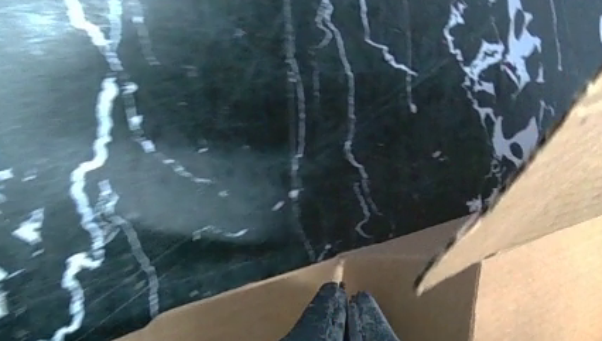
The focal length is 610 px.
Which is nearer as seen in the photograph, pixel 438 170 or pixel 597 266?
pixel 438 170

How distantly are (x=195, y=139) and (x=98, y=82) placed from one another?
0.023 metres

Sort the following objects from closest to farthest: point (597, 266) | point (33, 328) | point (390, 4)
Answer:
point (33, 328)
point (390, 4)
point (597, 266)

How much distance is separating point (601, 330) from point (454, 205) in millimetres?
129

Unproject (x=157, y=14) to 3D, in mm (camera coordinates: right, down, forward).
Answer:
(-29, -31, 131)

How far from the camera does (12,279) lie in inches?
4.62

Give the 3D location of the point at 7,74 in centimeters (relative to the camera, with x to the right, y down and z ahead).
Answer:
(-5.2, -1.7, 11.5)

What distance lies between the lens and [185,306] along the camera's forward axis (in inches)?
5.48

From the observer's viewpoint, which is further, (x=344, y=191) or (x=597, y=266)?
(x=597, y=266)

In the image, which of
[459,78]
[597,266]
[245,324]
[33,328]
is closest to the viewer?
[33,328]

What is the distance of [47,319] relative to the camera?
0.398ft

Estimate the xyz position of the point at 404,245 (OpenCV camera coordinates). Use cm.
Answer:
(2.9, 2.1, 16.8)

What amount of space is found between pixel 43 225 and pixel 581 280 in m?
0.213

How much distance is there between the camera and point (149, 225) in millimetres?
133

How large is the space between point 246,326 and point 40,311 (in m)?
0.048

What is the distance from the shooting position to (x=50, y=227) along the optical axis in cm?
12.1

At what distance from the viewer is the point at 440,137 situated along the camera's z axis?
0.186 metres

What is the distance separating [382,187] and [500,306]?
77mm

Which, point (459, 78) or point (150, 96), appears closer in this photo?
point (150, 96)

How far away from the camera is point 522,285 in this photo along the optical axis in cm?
21.9

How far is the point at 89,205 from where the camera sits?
12.5 cm

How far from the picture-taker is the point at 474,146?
197 mm

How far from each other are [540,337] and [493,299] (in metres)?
0.042
